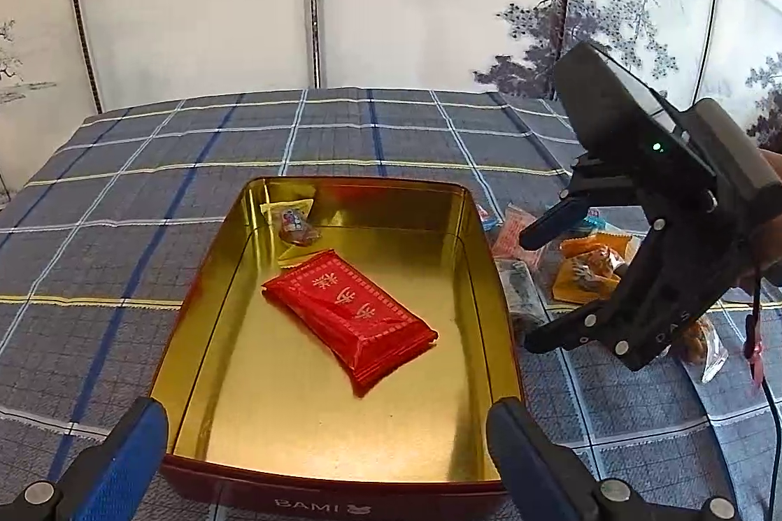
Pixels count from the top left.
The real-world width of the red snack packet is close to 54 millimeters.
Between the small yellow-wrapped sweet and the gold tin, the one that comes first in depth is the gold tin.
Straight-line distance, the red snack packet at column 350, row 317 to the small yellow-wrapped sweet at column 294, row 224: 91 millimeters.
